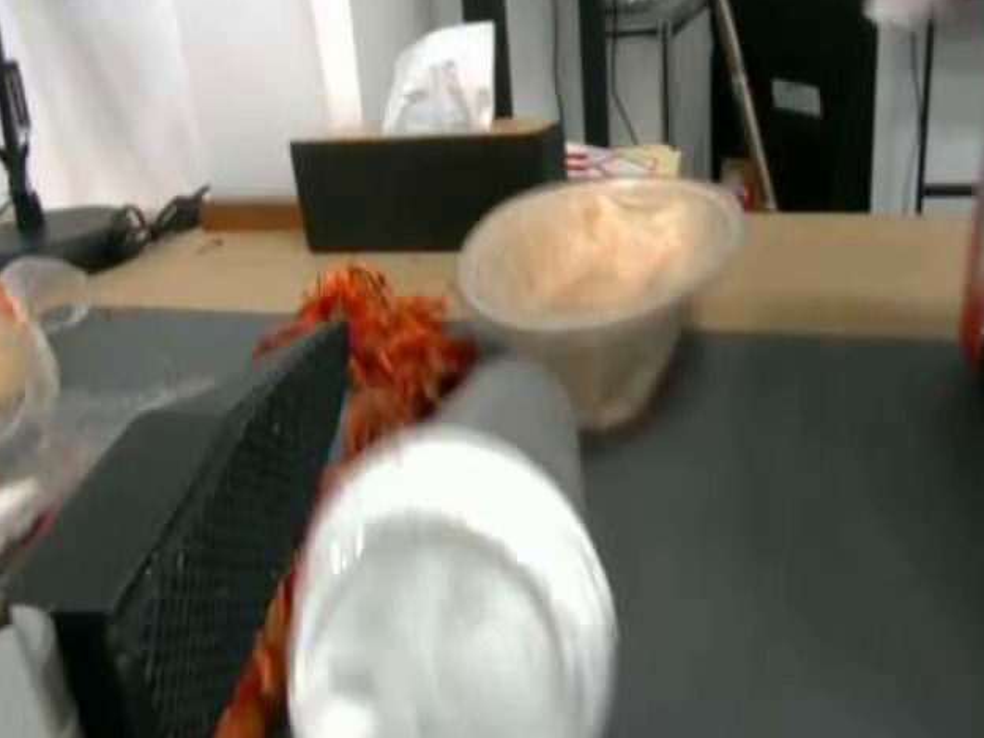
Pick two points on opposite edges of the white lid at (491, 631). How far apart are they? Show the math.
Physical span ≈ 8.4 cm
Opposite edges: (294, 619), (614, 640)
Span in the image = √((614 − 294)² + (640 − 619)²) = 321 px
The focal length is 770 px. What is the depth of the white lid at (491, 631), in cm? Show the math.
Distance from the camera = focal length × physical span ÷ span in the image = 770 × 8.4 ÷ 321 = 20.1 cm
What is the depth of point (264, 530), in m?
0.10
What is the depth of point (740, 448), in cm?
38.5
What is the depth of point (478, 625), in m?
0.19
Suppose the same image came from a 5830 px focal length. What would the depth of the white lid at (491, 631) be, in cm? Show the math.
Distance from the camera = focal length × physical span ÷ span in the image = 5830 × 8.4 ÷ 321 = 152.6 cm
